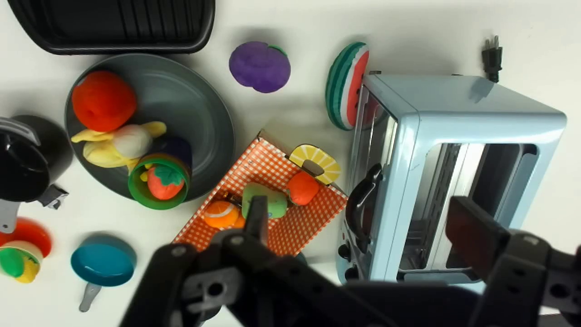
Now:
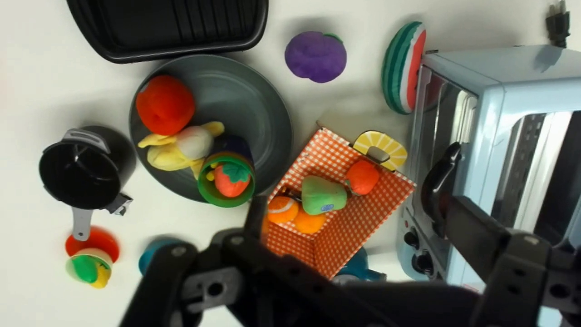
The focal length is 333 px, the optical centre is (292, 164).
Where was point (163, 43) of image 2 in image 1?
[106, 38]
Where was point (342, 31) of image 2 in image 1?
[288, 44]
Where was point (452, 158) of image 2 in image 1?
[374, 178]
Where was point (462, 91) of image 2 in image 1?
[390, 115]
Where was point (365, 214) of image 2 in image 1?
[303, 224]
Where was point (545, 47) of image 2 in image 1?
[479, 79]
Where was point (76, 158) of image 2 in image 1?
[8, 147]
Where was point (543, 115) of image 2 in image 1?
[458, 144]
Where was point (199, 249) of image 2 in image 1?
[138, 248]
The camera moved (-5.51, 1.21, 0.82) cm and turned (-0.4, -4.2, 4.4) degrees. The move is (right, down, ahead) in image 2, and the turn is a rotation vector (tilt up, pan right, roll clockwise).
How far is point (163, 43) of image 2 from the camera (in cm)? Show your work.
In image 1: (106, 38)
Lens distortion: small
Without the rotation = (106, 38) rotated by (0.4, 4.2, -4.4) degrees = (128, 53)
Disparity in x = 128 - 163 = -35 px
Pixels from centre = 128 - 292 = -164 px
Depth = (focal length * move right - pixels from centre * move ahead) / disparity = (333 * (-5.51) - (-164) * 0.82) / (-35) = (-1834.83 - (-134.48)) / (-35) = -1700.35 / (-35) = 48.6 cm
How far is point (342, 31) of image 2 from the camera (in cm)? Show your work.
In image 1: (288, 44)
Lens distortion: small
Without the rotation = (288, 44) rotated by (0.4, 4.2, -4.4) degrees = (303, 41)
Disparity in x = 303 - 342 = -39 px
Pixels from centre = 303 - 292 = 11 px
Depth = (focal length * move right - pixels from centre * move ahead) / disparity = (333 * (-5.51) - 11 * 0.82) / (-39) = (-1834.83 - 9.02) / (-39) = -1843.85 / (-39) = 47.3 cm
